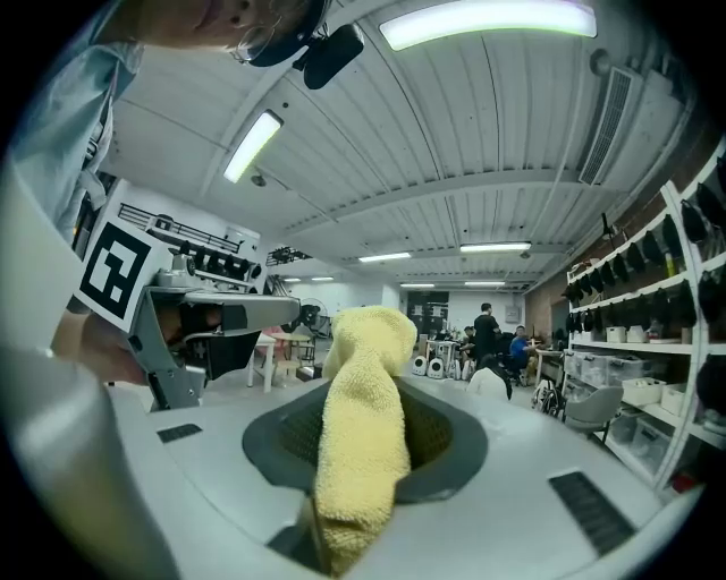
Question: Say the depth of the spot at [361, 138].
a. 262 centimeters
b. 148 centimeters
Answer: b. 148 centimeters

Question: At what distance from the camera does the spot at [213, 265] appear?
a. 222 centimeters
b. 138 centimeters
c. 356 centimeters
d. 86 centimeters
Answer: a. 222 centimeters

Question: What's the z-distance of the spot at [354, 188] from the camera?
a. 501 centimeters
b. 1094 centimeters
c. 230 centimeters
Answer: c. 230 centimeters

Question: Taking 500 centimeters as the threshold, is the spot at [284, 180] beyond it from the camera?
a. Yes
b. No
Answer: b. No

